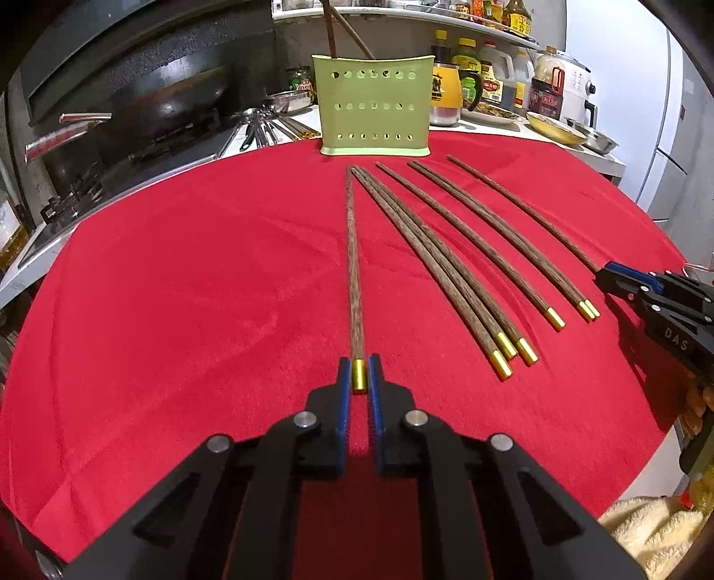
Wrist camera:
Q1. Estimate the real-world distance between the green utensil holder at [373, 105] and pixel [212, 150]. Roughly is fine. Tell me briefly.
A1. 12 inches or so.

Q2. By what amount is the green utensil holder at [373, 105] deeper than the red cloth at [179, 312]? Roughly is fine. Tell me briefly.
A2. 4 inches farther.

Q3. Depth estimate for pixel [184, 111], please. Roughly is fine. Tell me briefly.
A3. Roughly 14 inches.

Q4. How far would I have to move to get from the red cloth at [179, 312] to pixel [324, 226] in a straight line? Roughly is fine. Tell me briefly.
A4. Roughly 5 inches.

